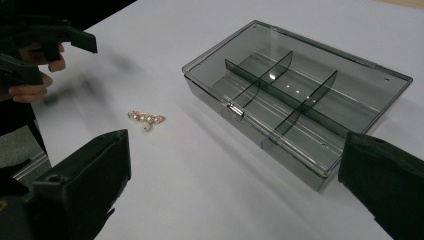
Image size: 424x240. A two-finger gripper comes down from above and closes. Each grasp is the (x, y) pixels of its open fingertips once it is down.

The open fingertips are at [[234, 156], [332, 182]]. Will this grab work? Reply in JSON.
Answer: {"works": false, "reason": "slips"}

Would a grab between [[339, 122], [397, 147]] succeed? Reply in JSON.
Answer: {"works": true}

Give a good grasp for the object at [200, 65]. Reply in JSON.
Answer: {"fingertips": [[263, 104], [284, 81]]}

